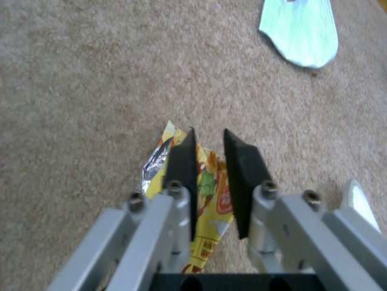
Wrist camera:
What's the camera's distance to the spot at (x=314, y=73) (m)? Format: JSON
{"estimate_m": 0.313}

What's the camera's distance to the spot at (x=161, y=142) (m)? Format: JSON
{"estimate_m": 0.154}

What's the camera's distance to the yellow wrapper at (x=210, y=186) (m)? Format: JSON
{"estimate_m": 0.148}

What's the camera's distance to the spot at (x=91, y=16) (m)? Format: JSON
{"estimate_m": 0.163}

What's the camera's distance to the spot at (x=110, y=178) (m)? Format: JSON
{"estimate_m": 0.135}

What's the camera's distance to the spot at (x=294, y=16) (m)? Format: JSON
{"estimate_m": 0.291}

